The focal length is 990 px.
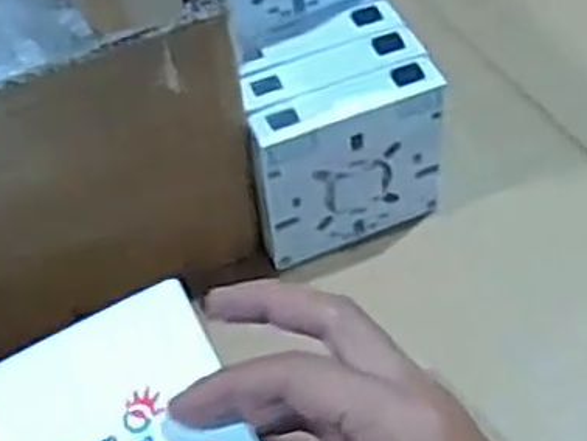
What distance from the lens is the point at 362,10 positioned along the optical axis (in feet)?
1.469

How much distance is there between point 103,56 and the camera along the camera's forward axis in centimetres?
34.8

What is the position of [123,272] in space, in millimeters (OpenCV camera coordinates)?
(-74, 22, 443)

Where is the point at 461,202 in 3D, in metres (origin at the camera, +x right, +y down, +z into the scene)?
(0.085, -0.009, 0.494)

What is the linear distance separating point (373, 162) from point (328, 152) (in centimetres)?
2.5

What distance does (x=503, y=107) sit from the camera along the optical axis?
1.722 feet

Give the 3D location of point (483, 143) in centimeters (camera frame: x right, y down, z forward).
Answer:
(9.8, -4.0, 50.7)

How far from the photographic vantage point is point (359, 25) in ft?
1.453

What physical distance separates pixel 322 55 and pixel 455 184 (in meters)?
0.110

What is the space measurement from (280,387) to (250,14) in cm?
17.6

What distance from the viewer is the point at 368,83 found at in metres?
0.422

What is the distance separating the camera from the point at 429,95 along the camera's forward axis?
0.425 m

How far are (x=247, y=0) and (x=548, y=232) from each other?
0.604 ft

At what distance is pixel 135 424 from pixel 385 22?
206 mm

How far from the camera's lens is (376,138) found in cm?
43.0

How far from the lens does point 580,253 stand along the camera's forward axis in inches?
18.61

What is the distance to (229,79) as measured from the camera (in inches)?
15.00
